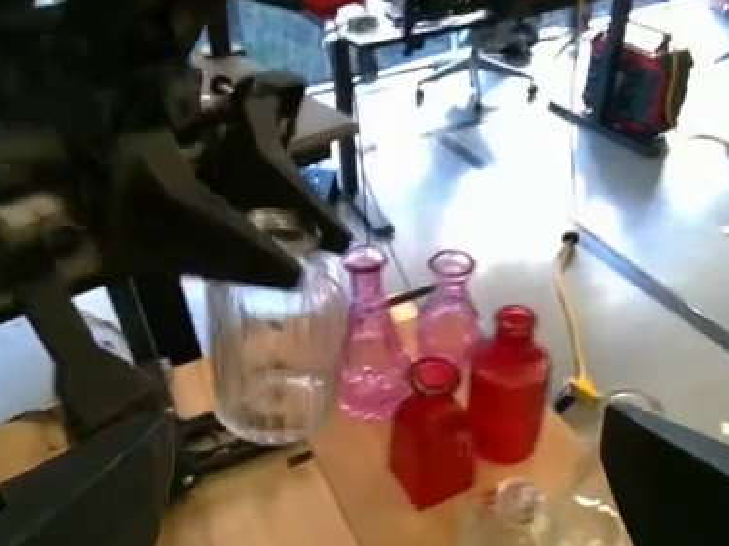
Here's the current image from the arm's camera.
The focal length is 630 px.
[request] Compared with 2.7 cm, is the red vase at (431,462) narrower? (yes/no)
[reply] No
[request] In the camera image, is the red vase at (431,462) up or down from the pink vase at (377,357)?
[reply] Down
